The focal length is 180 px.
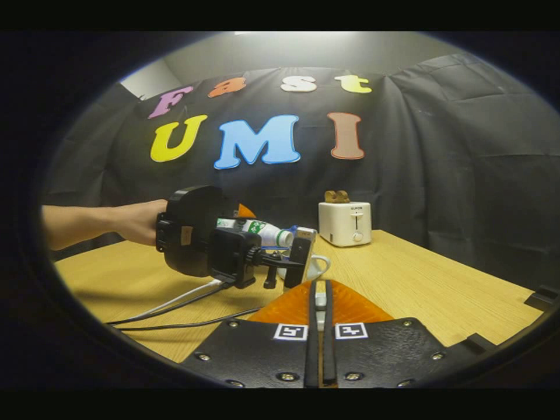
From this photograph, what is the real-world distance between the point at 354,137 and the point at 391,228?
19.39 inches

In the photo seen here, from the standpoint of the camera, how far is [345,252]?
45.2 centimetres

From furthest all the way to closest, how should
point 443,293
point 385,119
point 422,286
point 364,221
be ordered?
point 385,119
point 364,221
point 422,286
point 443,293

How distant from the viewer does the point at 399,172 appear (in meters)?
0.623

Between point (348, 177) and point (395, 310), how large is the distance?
0.622 m

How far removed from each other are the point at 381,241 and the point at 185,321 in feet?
1.944

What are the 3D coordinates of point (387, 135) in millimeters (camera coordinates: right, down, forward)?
(471, -413, 625)

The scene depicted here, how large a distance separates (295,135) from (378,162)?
0.384 m

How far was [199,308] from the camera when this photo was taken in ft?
0.671

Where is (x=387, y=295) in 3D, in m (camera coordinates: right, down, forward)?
(0.161, 0.149, 0.202)

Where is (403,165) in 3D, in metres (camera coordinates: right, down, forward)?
(0.527, -0.240, 0.605)

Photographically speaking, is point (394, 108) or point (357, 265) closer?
point (357, 265)

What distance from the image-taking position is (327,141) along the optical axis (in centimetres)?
67.1

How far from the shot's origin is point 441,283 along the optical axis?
0.176m

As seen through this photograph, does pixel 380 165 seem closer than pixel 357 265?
No

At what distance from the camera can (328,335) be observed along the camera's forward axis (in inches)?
2.31

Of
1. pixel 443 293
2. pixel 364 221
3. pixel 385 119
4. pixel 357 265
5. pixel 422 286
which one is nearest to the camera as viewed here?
pixel 443 293

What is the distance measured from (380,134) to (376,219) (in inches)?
17.96

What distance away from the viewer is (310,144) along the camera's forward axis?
0.676 m

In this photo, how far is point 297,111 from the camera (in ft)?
2.193

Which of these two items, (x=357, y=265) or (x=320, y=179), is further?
(x=320, y=179)

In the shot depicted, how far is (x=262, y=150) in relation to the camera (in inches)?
27.13

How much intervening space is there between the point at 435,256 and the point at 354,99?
849 mm
